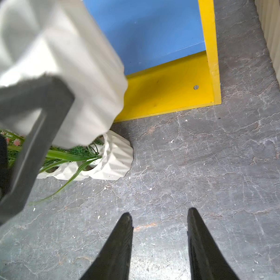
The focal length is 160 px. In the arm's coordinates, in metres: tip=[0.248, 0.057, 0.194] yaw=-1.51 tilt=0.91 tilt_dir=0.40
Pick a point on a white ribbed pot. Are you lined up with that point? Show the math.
White ribbed pot: pixel (44, 48)
Spot straight below the gripper: (202, 210)
Error right in the picture ~ -0.030 m
Error up in the picture ~ 0.076 m
Picture right, in the arm's axes = (cos(yaw), sin(yaw)) = (cos(-1.51), sin(-1.51)) = (0.061, -0.998)
Picture up, in the arm's axes = (-sin(yaw), cos(yaw)) = (0.998, 0.061)
Move = error right * picture right + error up * picture up = -0.030 * (0.061, -0.998) + 0.076 * (0.998, 0.061) = (0.074, 0.035) m
New position = tip + move = (0.248, 0.057) + (0.074, 0.035) = (0.322, 0.092) m
Length of the move = sqrt(0.074**2 + 0.035**2) = 0.082 m
Lined up (within 0.02 m)? 0.082 >= 0.02, so no
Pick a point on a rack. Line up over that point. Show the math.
Rack: pixel (168, 89)
Spot straight below the gripper: (202, 210)
Error right in the picture ~ -0.046 m
Error up in the picture ~ 0.220 m
Picture right, in the arm's axes = (cos(yaw), sin(yaw)) = (cos(-1.51), sin(-1.51)) = (0.061, -0.998)
Picture up, in the arm's axes = (-sin(yaw), cos(yaw)) = (0.998, 0.061)
Move = error right * picture right + error up * picture up = -0.046 * (0.061, -0.998) + 0.220 * (0.998, 0.061) = (0.217, 0.059) m
New position = tip + move = (0.248, 0.057) + (0.217, 0.059) = (0.465, 0.116) m
Length of the move = sqrt(0.217**2 + 0.059**2) = 0.225 m
Lined up before the move (within 0.02 m)? 0.225 >= 0.02, so no
